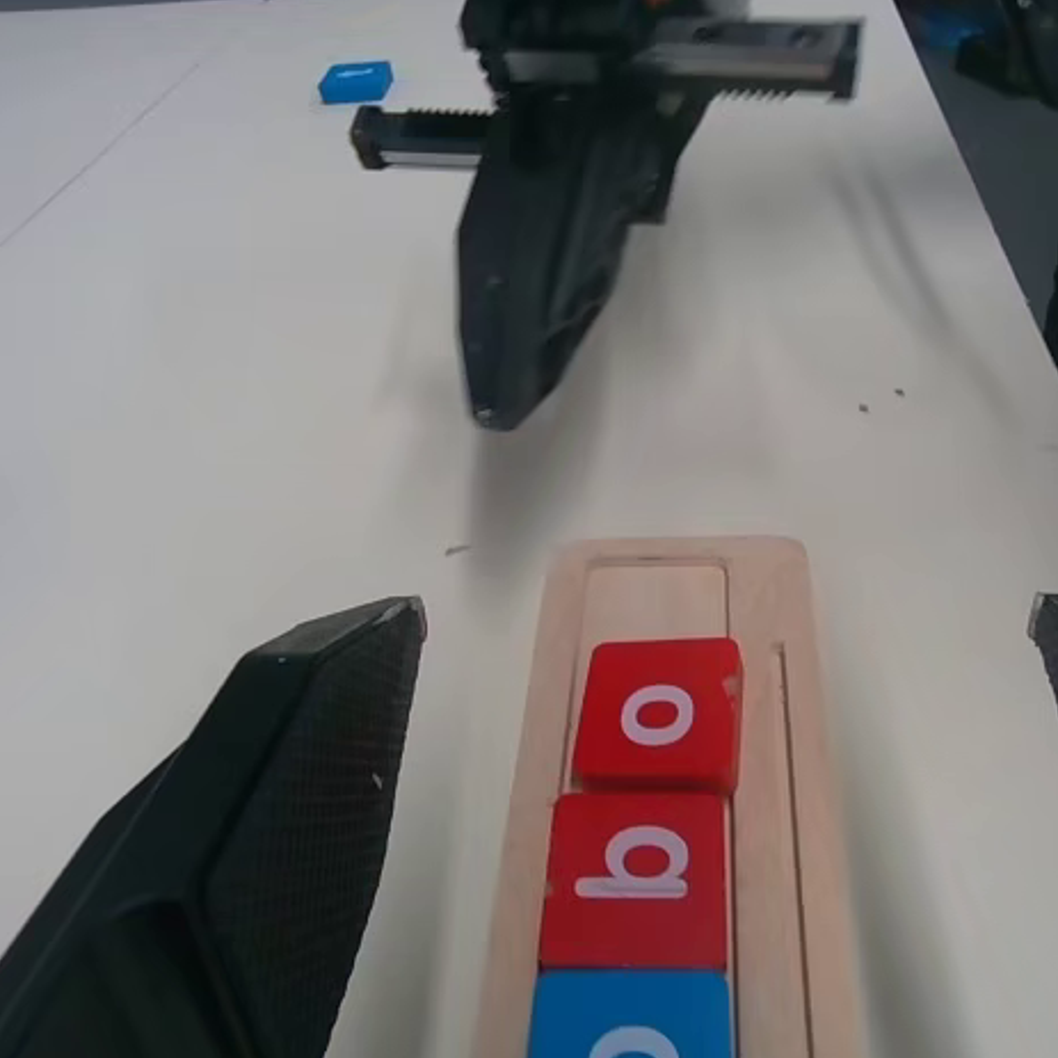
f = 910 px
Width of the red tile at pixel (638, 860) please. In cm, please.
Around 3.0 cm across.
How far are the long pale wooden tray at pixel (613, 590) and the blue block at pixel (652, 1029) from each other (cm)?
My estimate is 9.8 cm.
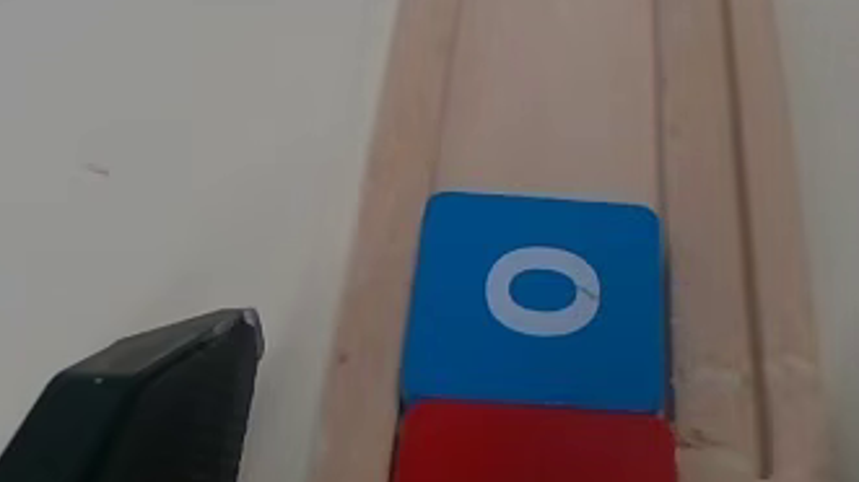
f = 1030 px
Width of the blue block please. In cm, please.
Around 3.1 cm across.
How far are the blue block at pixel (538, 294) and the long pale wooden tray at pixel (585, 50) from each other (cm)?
My estimate is 6.1 cm.
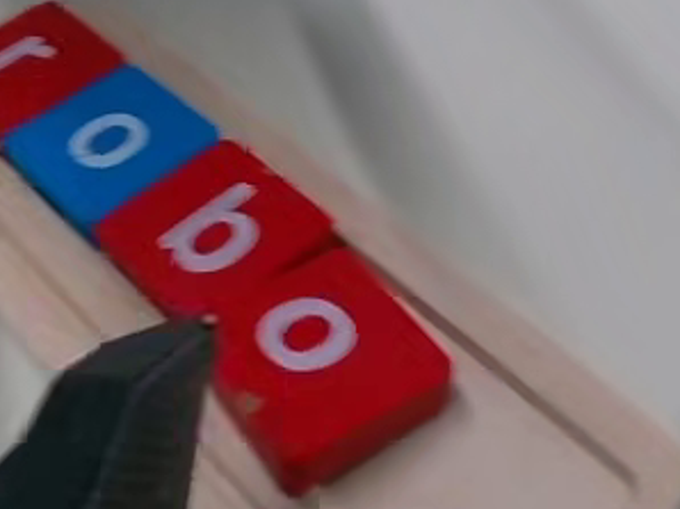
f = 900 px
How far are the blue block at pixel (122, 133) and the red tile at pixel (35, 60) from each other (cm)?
My estimate is 3.1 cm.
